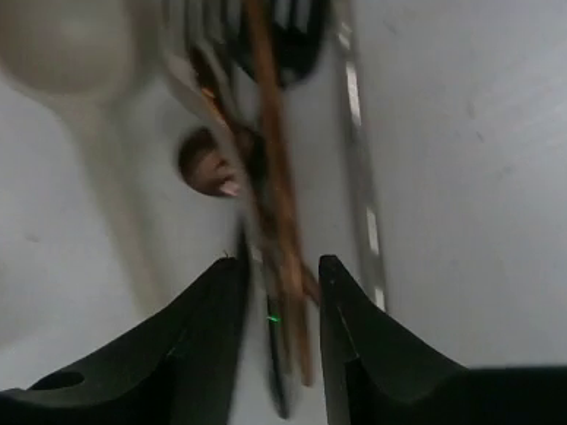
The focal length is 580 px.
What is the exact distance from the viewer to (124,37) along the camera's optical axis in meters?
0.155

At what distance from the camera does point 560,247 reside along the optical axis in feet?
0.616

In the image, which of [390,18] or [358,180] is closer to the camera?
[390,18]

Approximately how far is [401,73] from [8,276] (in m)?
0.172

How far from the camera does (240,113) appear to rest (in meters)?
0.173

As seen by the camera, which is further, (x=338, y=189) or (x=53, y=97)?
(x=338, y=189)

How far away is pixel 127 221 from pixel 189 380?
13.5 centimetres

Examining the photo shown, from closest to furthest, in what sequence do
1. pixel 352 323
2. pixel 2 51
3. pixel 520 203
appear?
1. pixel 352 323
2. pixel 2 51
3. pixel 520 203

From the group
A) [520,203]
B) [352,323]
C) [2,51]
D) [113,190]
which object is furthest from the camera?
[113,190]

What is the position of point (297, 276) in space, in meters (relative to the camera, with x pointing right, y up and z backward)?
(0.005, -0.021, -0.194)

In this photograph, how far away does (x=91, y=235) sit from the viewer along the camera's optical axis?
0.217m

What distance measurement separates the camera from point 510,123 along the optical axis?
6.73 inches

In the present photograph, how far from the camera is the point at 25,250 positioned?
226mm

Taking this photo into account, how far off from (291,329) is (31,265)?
10.6 cm

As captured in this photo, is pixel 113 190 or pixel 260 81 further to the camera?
pixel 113 190

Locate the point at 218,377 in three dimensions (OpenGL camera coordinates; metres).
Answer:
(-0.013, -0.032, -0.114)

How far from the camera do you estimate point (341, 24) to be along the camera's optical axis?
16.4 centimetres

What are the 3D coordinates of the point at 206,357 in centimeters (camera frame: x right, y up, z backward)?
(-1.3, -2.5, -10.1)

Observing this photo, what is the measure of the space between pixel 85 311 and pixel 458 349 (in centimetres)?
14.7

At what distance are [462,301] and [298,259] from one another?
0.203 feet

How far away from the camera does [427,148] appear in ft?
0.587

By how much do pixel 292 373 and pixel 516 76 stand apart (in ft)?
0.446

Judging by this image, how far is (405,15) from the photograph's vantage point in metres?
0.161
